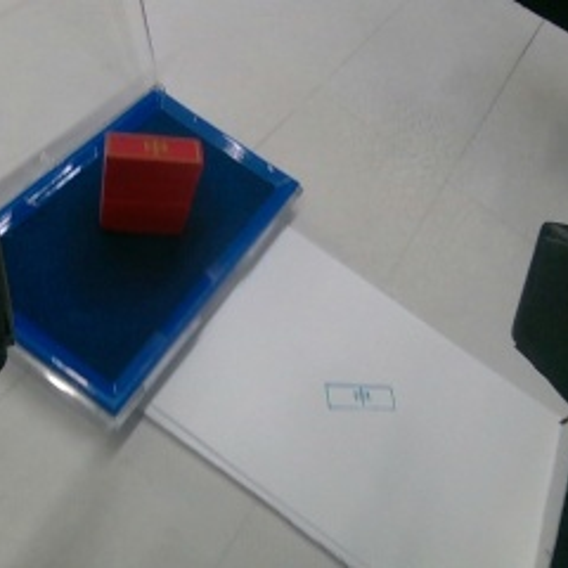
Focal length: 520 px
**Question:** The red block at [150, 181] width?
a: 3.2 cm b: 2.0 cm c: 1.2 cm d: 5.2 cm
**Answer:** a

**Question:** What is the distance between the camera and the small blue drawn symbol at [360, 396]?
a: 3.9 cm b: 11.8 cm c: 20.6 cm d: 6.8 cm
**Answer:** c

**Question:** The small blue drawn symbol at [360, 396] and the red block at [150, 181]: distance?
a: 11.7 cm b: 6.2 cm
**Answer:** a

